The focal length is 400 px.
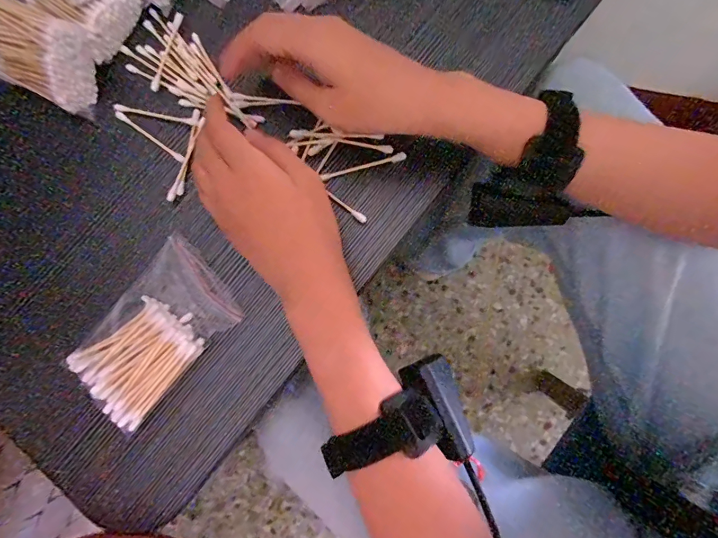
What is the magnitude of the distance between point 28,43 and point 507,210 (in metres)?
0.359

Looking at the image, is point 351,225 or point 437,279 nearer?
point 351,225

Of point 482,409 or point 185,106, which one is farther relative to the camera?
point 482,409

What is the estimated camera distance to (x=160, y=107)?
1.020 feet

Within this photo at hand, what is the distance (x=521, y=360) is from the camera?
753mm

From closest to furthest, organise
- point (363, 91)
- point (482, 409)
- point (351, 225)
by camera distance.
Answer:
point (363, 91) → point (351, 225) → point (482, 409)

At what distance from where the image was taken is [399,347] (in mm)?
763

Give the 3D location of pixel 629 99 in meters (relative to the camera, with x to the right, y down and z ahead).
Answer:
(0.212, -0.133, 0.312)

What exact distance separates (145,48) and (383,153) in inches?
8.31

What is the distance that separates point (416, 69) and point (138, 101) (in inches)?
8.60

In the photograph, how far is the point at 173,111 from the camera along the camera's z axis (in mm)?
309

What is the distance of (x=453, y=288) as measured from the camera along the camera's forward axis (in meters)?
0.777

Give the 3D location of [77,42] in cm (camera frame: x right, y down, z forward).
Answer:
(-19.8, -15.9, 28.0)

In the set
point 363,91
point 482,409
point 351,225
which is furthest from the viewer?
point 482,409

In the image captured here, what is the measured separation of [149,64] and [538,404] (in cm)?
77.1

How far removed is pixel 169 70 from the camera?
1.035 feet

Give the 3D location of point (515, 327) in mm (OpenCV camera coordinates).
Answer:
(302, 113, 770)

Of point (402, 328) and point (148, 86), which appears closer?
point (148, 86)

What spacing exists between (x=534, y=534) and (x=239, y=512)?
612 mm

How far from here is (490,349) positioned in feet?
2.485

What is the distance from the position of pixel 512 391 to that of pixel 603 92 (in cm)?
57.0

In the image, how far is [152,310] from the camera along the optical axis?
0.275 m

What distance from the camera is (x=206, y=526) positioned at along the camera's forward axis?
70.0cm
